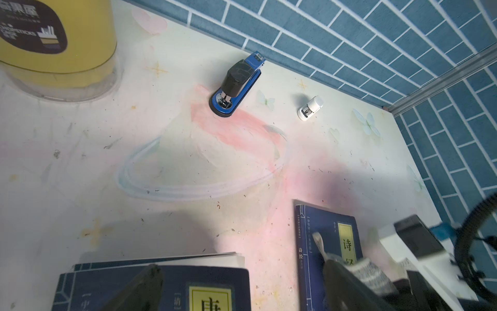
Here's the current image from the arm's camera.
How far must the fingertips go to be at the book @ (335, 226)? Something like 24.0 cm.
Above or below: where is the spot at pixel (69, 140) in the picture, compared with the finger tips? In the picture, the spot at pixel (69, 140) is above the finger tips.
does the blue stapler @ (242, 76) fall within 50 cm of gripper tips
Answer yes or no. Yes.
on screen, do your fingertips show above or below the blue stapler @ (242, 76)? The fingertips appear below the blue stapler @ (242, 76) in the image.
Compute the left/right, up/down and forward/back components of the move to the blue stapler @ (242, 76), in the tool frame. Go 0.1 cm left, 8.3 cm up and 20.9 cm forward.
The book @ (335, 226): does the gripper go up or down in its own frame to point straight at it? To aim directly at the book @ (335, 226), the end effector must shift, in its own frame, down.
